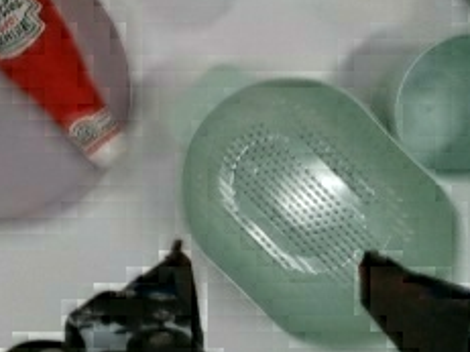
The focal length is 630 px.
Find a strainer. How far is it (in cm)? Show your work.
Location: (308, 192)
Opposite edges: (239, 285), (387, 137)
Size in pixels = √((387 - 239)² + (285 - 137)²) = 209 px
Real size ≈ 17.1 cm
Depth = focal length · real size / size in pixels = 630 · 17.1 / 209 = 51.5 cm
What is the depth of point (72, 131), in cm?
50.4
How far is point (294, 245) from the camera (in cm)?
52.9
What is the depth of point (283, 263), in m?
0.528
